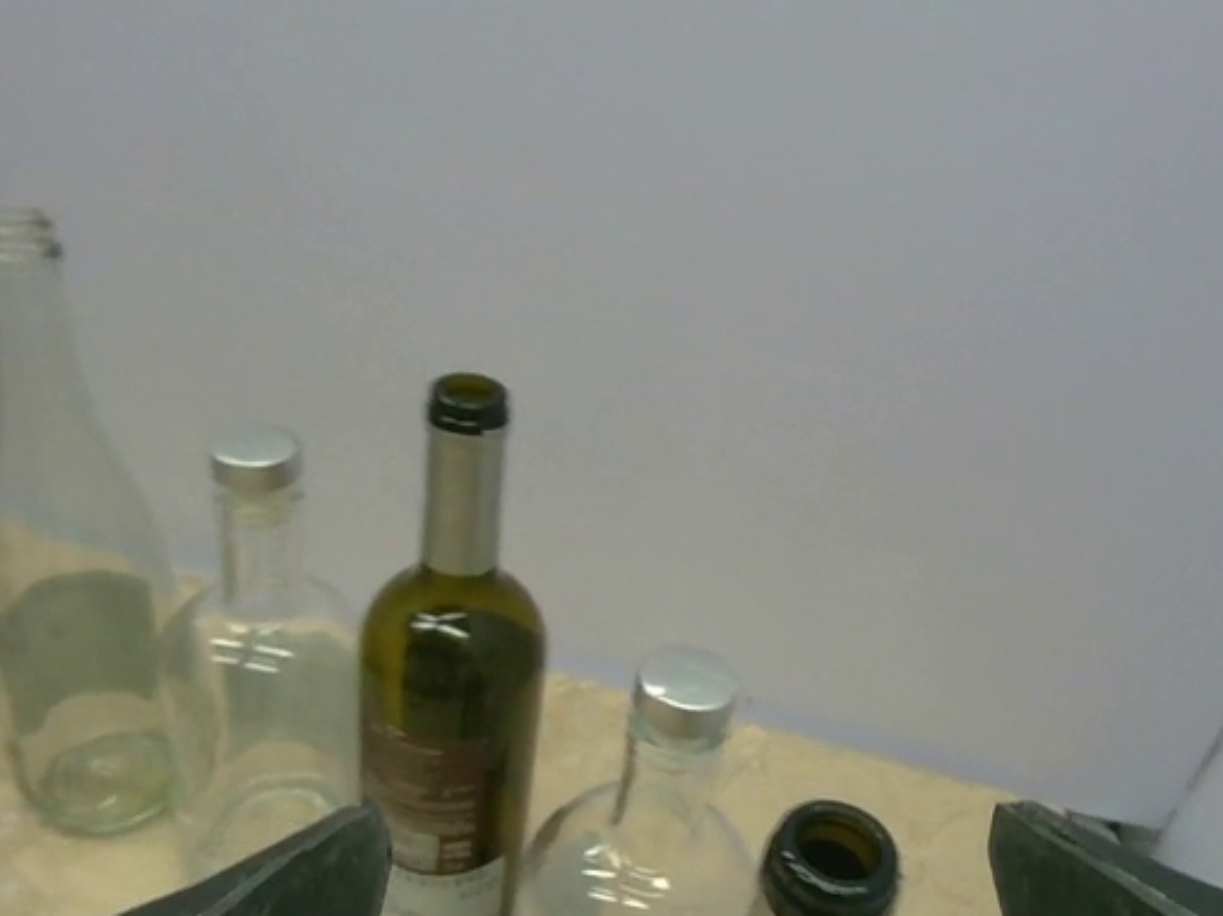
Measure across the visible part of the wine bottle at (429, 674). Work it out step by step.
True size ≈ 6.8 cm
Opposite edges: (361, 674), (541, 674)
Apparent size = 541 - 361 = 180 px
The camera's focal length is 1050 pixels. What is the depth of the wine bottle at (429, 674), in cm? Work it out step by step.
Distance from the camera = focal length * true size / apparent size = 1050 * 6.8 / 180 = 39.7 cm
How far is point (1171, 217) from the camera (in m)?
0.49
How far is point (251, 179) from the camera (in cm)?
56.2
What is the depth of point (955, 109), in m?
0.48
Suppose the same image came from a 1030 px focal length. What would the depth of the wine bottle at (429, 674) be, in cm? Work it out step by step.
Distance from the camera = focal length * true size / apparent size = 1030 * 6.8 / 180 = 38.9 cm
